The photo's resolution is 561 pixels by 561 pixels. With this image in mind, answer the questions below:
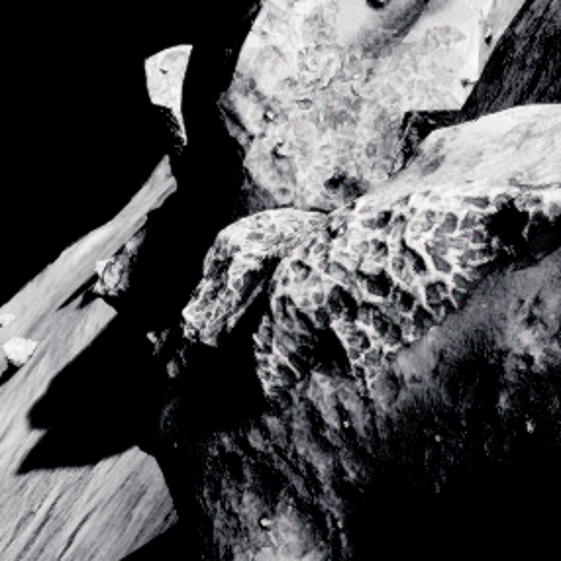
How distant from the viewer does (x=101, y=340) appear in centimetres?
3688

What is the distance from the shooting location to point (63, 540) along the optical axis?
20.9m

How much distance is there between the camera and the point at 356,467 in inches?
132

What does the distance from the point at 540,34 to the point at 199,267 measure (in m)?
10.3

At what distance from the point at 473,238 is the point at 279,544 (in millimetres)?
2191

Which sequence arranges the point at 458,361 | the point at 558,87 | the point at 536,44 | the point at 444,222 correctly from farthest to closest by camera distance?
the point at 536,44 → the point at 558,87 → the point at 444,222 → the point at 458,361

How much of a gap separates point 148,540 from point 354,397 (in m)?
12.5

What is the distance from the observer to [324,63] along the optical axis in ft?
47.3

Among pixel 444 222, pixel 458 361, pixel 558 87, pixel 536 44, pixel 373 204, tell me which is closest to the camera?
pixel 458 361

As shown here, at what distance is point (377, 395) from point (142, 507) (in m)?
15.4

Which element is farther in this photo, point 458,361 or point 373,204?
point 373,204

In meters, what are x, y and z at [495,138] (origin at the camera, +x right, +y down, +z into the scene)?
(1.62, -1.05, 4.62)

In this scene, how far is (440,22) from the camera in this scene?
13.7 metres

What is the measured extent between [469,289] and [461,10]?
12197 mm

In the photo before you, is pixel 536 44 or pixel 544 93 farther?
pixel 536 44

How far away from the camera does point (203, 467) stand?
4470 mm

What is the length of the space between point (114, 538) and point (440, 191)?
53.6 ft

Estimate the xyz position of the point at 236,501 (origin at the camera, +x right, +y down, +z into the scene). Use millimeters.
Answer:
(-277, 1489, 4154)

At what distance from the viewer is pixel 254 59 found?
14414 mm

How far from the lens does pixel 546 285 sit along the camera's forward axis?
265cm

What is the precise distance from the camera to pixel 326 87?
1443 centimetres

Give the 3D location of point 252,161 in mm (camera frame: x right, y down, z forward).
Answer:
(-553, -2689, 15041)

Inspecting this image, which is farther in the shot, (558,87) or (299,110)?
(299,110)
